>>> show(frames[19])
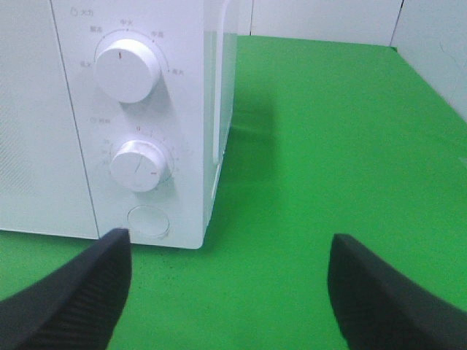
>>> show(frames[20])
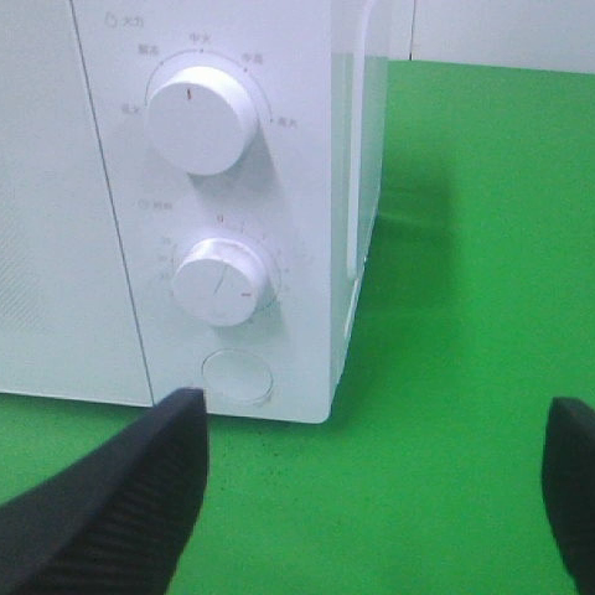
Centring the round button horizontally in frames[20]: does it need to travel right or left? Right
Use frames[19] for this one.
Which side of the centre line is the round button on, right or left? Left
